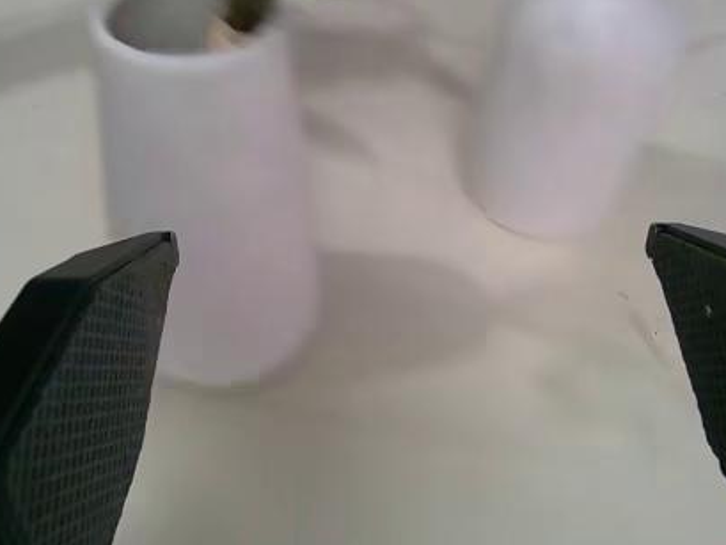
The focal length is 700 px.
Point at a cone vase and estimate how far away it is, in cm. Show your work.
Pixel: (205, 173)
Endpoints: (107, 192), (310, 172)
Span in pixels = √((310 - 107)² + (192 - 172)²) = 204 px
True span ≈ 6.2 cm
Distance from the camera = focal length × true span / span in pixels = 700 × 6.2 / 204 = 21.3 cm
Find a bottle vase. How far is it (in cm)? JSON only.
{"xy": [572, 103], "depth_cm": 27.5}
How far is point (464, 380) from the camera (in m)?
0.259
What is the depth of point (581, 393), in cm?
25.8
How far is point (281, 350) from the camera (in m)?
0.245
